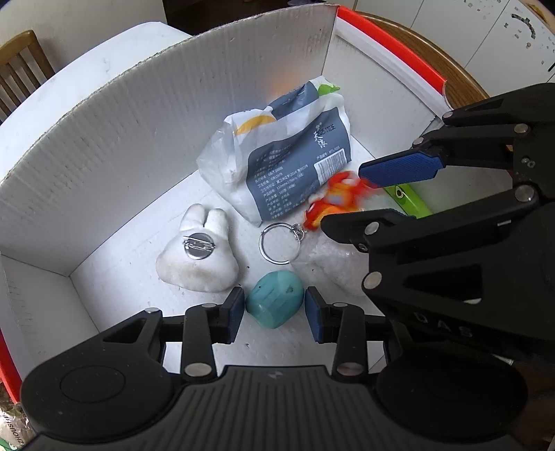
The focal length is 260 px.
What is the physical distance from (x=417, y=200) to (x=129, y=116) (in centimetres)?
21.1

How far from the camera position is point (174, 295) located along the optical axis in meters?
0.17

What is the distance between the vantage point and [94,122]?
102 millimetres

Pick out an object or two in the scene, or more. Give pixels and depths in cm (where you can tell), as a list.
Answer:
- blurred red dragon keychain (333, 204)
- tissue pack (280, 163): 16.4 cm
- white cardboard box (146, 139): 14.1 cm
- white plush badge (198, 253): 15.3 cm
- key ring (277, 244)

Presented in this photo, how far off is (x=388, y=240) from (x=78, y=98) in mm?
355

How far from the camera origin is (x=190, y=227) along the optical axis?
162mm

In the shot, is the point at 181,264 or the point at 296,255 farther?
the point at 296,255

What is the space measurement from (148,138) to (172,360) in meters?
0.15

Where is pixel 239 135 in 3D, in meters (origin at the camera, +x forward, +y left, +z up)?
(0.134, 0.019, 0.052)

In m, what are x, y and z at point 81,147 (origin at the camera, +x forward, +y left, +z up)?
(0.106, 0.105, 0.045)

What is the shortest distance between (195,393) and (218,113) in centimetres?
17.3

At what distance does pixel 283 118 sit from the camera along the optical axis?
145 millimetres

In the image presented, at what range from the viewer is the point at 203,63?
125 millimetres

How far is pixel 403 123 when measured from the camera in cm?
15.6

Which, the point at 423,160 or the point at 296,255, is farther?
the point at 296,255

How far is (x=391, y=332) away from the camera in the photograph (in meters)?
0.08

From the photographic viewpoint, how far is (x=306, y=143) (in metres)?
0.17

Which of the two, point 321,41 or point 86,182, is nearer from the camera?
point 86,182
